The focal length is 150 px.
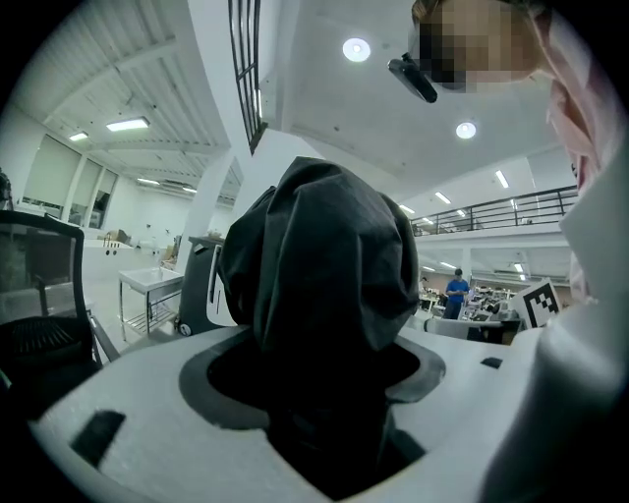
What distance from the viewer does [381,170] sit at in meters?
6.083

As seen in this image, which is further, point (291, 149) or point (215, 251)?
point (291, 149)

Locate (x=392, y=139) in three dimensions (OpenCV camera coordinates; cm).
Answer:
(272.6, -394.5, 416.7)

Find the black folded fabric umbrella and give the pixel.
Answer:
(324, 266)

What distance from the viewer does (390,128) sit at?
375.0 cm

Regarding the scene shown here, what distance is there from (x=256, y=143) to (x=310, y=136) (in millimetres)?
3580

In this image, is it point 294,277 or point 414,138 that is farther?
point 414,138

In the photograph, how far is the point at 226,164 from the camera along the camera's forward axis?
5.734ft

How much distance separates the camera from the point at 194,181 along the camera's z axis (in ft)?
11.455

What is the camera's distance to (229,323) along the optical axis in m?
1.241

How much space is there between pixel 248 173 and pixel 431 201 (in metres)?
8.490

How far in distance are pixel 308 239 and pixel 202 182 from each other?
231.3 centimetres

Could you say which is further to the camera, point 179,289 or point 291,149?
point 291,149

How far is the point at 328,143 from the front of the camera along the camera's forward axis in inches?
213.71

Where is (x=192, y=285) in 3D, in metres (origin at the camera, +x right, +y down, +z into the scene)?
(-1.190, 0.341, 1.169)

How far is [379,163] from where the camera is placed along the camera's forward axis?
568.2 centimetres

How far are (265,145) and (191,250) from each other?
9.034ft

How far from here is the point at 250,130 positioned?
7.677ft
